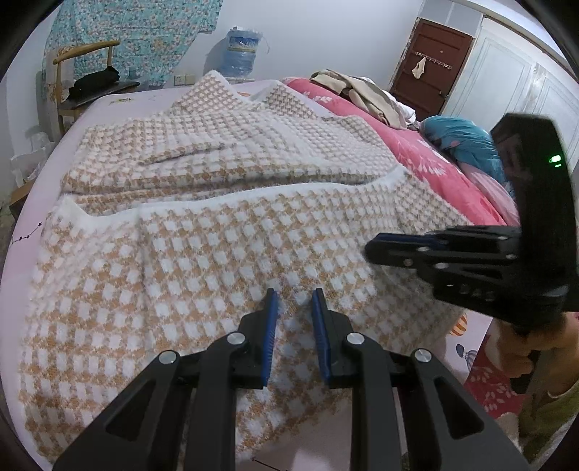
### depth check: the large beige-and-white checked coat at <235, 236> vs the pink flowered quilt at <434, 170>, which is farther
the pink flowered quilt

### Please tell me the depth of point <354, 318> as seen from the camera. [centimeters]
about 13cm

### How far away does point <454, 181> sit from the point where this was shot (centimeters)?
about 36cm

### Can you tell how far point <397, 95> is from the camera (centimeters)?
about 211cm

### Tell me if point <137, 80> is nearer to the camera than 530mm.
no

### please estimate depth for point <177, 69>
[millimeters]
about 1108mm

